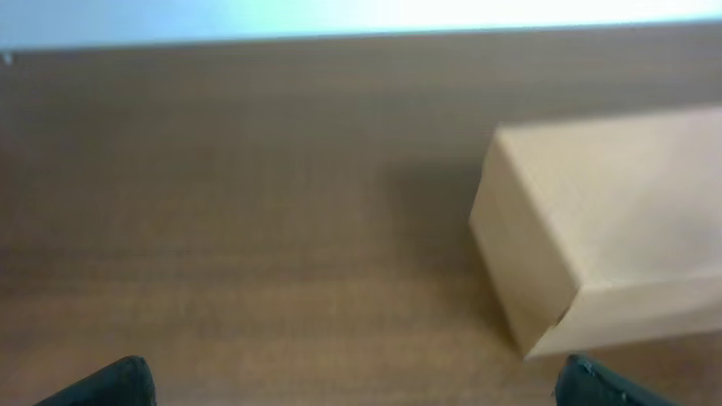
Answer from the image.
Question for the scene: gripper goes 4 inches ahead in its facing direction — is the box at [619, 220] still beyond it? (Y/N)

Y.

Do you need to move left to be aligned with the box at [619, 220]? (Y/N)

N.

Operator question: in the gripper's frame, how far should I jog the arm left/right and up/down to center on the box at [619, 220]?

Right: 6.1 inches, down: 1.2 inches.

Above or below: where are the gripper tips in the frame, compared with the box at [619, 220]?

Below.

